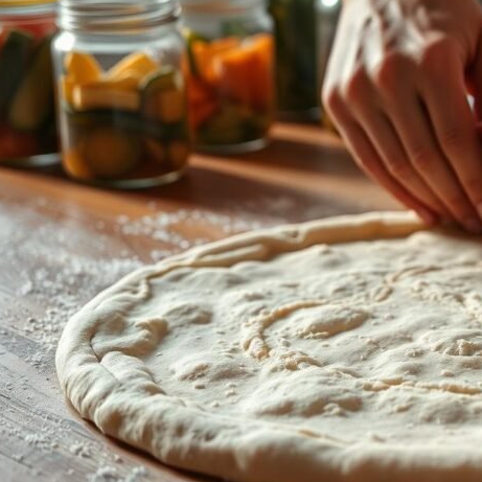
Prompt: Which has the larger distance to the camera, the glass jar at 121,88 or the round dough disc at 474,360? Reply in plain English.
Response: It would be the glass jar.

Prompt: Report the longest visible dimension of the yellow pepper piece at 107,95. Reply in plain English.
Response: I'd say 43 mm.

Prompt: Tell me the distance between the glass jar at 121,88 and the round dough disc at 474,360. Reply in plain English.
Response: They're about 365 mm apart.

